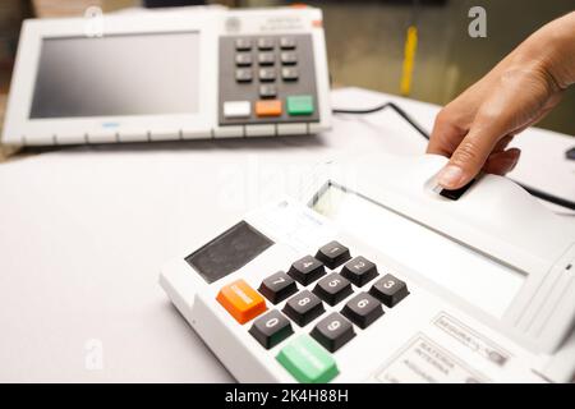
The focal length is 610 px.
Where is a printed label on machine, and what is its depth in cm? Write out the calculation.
Position in the image: (427, 366)
Endpoints: (389, 363), (487, 380)
Size in the image = √((487 − 389)² + (380 − 363)²) = 99 px
Real size ≈ 6.3 cm
Distance = focal length × real size / size in the image = 610 × 6.3 / 99 = 38.8 cm
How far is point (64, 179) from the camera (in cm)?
64.3
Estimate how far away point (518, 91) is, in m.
0.524
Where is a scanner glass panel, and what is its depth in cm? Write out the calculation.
Position in the image: (424, 251)
Endpoints: (320, 194), (511, 297)
Size in the image = √((511 − 320)² + (297 − 194)²) = 217 px
Real size ≈ 15.9 cm
Distance = focal length × real size / size in the image = 610 × 15.9 / 217 = 44.7 cm
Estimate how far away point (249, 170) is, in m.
0.666
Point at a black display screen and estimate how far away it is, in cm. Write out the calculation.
Position in the image: (118, 76)
Endpoints: (36, 82), (198, 69)
Size in the image = √((198 − 36)² + (82 − 69)²) = 163 px
Real size ≈ 18.9 cm
Distance = focal length × real size / size in the image = 610 × 18.9 / 163 = 70.7 cm
